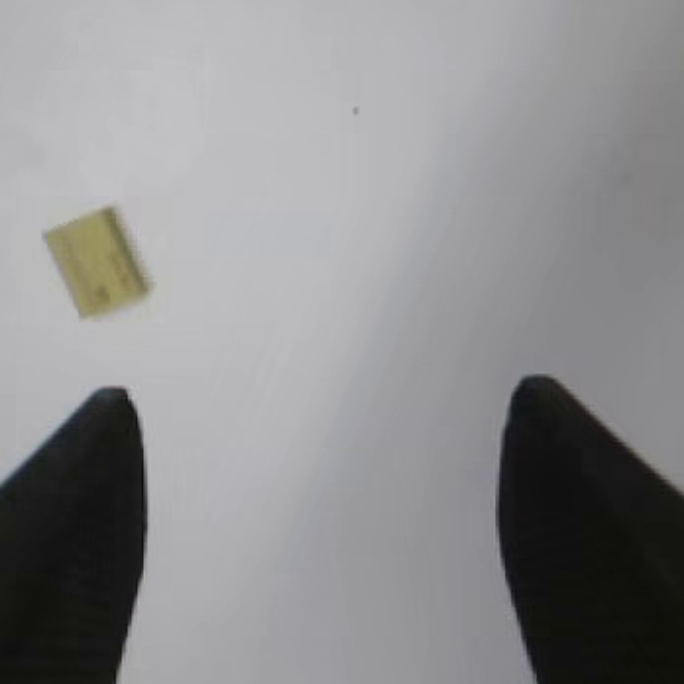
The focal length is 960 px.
Gripper pointing at the yellow eraser at <101, 270> with under 3.7cm of offset from its axis?
[1] Yes [2] No
Answer:
[2]
Suppose you drive the end effector forward by 46cm. Would you still come up short of the yellow eraser at <101, 270>?
[1] Yes [2] No
Answer:
[2]
